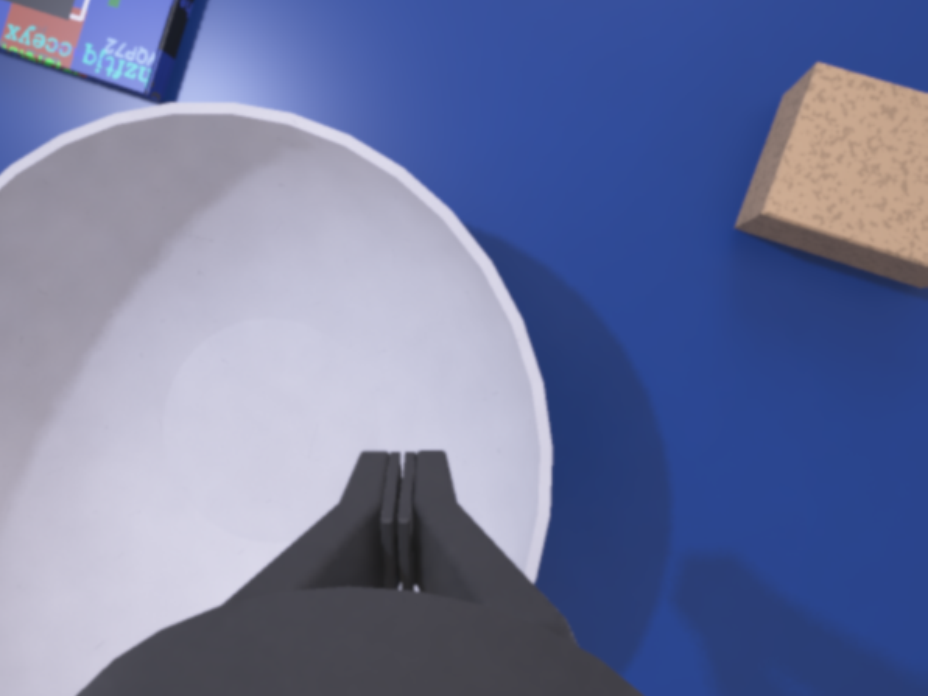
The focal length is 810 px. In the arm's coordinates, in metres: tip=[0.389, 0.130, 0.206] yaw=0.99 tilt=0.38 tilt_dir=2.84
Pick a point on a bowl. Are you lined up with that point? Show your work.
Bowl: pixel (195, 380)
Where the gripper would land: (463, 424)
Offset right in the image ≈ -0.098 m
Offset up in the image ≈ 0.014 m
Image right, in the arm's axes = (cos(yaw), sin(yaw)) = (cos(0.99), sin(0.99)) = (0.549, 0.836)
Image up, in the arm's axes = (-sin(yaw), cos(yaw)) = (-0.836, 0.549)
Move = offset right · image right + offset up · image up = -0.098 · (0.549, 0.836) + 0.014 · (-0.836, 0.549) = (-0.066, -0.074) m
Target = tip + move = (0.389, 0.130) + (-0.066, -0.074) = (0.323, 0.056) m
Length of the move = √((-0.066)² + (-0.074)²) = 0.099 m
Lined up (within 0.02 m)? 0.099 ≥ 0.02, so no
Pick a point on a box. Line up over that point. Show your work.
Box: pixel (846, 175)
Where the gripper would land: (463, 424)
Offset right in the image ≈ 0.111 m
Offset up in the image ≈ 0.072 m
Image right, in the arm's axes = (cos(yaw), sin(yaw)) = (cos(0.99), sin(0.99)) = (0.549, 0.836)
Image up, in the arm's axes = (-sin(yaw), cos(yaw)) = (-0.836, 0.549)
Move = offset right · image right + offset up · image up = 0.111 · (0.549, 0.836) + 0.072 · (-0.836, 0.549) = (0.001, 0.132) m
Target = tip + move = (0.389, 0.130) + (0.001, 0.132) = (0.390, 0.262) m
Length of the move = √(0.001² + 0.132²) = 0.132 m
Already lined up (within 0.02 m)? 0.132 ≥ 0.02, so no
